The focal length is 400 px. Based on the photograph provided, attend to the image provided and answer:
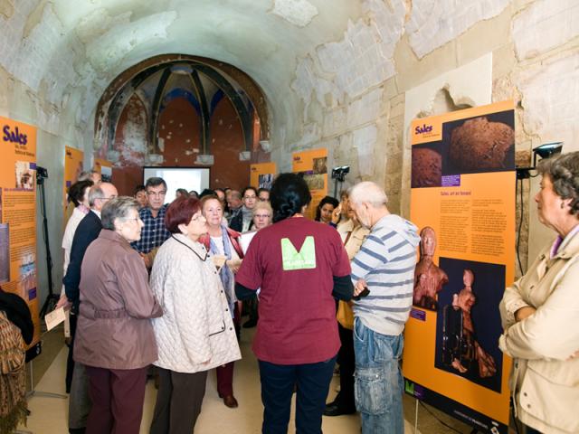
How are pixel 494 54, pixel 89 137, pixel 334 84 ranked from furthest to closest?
pixel 89 137, pixel 334 84, pixel 494 54

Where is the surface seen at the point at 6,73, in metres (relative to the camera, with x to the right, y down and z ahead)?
(-2.67, -1.35, 3.75)

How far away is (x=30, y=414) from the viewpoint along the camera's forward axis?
2.99 metres

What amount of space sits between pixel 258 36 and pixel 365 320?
520cm

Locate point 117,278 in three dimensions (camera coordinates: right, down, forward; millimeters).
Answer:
(-885, 318, 2041)

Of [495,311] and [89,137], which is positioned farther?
[89,137]

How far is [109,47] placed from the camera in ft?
19.6

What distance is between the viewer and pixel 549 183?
1.52 meters

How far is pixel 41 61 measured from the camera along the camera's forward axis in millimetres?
4410

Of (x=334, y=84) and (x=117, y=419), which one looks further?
(x=334, y=84)

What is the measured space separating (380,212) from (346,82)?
3124 millimetres

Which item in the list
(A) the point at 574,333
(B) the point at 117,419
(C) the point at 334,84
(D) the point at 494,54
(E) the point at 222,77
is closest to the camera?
(A) the point at 574,333

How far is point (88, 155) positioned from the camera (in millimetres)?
7766

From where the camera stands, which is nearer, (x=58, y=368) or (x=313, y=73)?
(x=58, y=368)

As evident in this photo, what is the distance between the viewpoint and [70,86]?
5.74 metres

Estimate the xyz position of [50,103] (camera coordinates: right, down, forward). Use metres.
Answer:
(-3.10, -1.47, 5.15)

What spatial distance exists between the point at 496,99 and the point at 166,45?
6.27 meters

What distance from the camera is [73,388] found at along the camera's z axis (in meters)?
2.55

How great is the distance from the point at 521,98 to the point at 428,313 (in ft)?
4.97

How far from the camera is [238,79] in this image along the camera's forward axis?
8609 millimetres

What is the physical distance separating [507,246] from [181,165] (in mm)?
9564

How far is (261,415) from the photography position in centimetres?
308

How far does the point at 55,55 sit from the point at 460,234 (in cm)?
485
